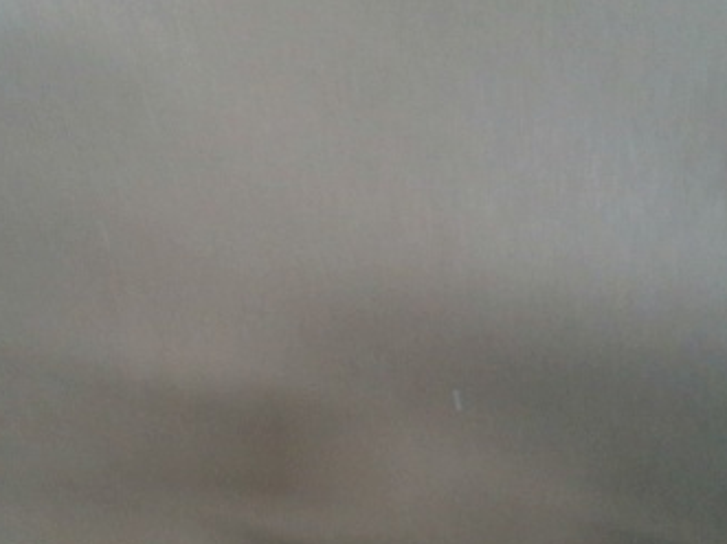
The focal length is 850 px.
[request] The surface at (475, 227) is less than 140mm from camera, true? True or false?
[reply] false
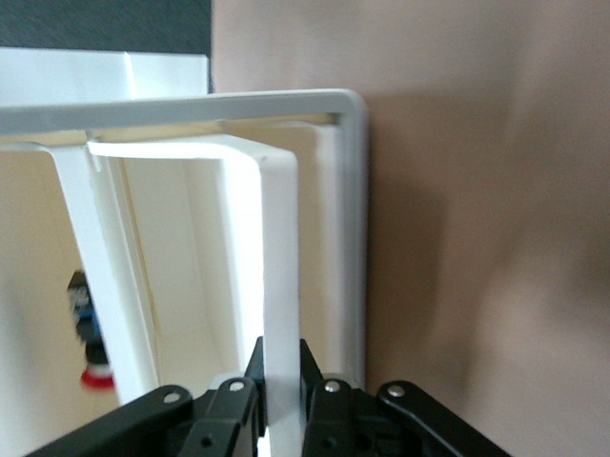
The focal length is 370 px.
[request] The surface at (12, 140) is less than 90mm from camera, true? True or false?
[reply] false
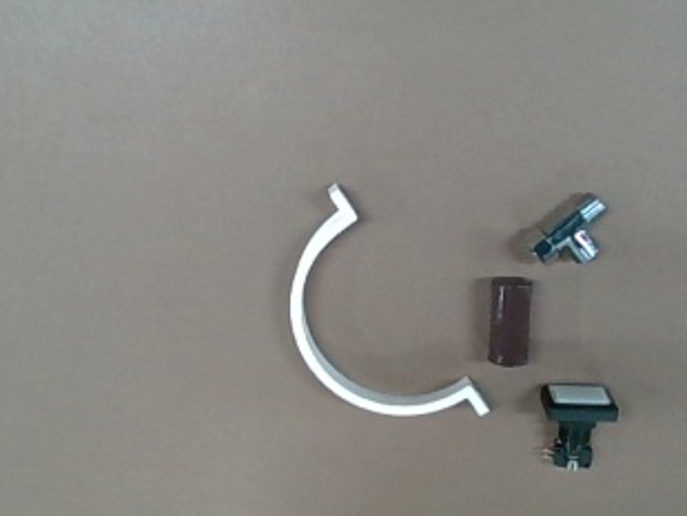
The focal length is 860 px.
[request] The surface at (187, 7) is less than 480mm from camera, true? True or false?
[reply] false
